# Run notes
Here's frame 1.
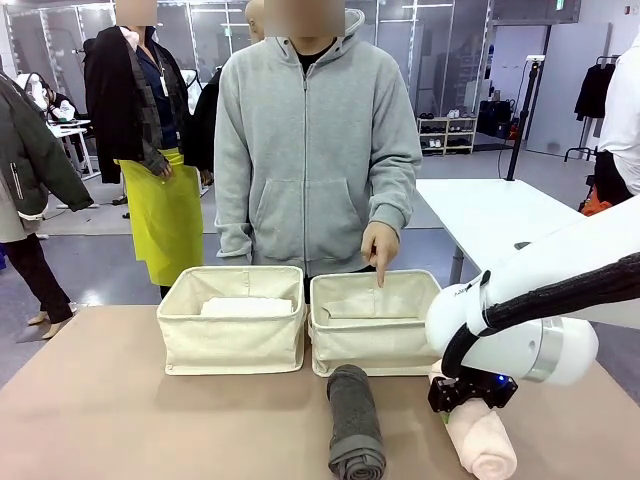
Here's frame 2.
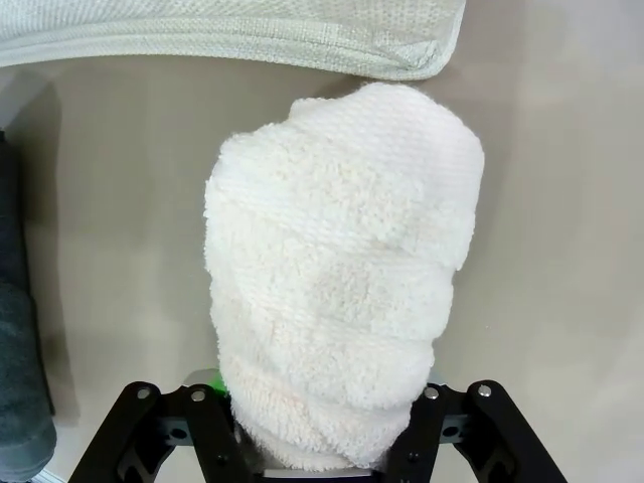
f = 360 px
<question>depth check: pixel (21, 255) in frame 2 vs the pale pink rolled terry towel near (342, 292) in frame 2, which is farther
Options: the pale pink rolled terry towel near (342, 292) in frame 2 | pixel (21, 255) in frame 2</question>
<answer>pixel (21, 255) in frame 2</answer>
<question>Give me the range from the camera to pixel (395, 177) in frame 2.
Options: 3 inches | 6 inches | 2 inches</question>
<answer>3 inches</answer>
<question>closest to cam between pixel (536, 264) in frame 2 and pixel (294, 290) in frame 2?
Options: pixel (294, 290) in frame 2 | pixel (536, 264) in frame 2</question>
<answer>pixel (294, 290) in frame 2</answer>
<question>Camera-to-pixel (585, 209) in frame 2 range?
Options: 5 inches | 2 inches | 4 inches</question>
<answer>5 inches</answer>
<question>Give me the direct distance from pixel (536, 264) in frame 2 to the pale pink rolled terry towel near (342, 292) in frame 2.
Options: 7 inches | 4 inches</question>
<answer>4 inches</answer>
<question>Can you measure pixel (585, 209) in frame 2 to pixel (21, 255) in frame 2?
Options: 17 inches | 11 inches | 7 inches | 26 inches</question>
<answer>11 inches</answer>
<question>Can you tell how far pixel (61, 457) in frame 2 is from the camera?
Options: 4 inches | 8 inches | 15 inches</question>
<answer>8 inches</answer>
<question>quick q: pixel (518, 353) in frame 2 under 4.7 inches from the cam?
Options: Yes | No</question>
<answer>No</answer>
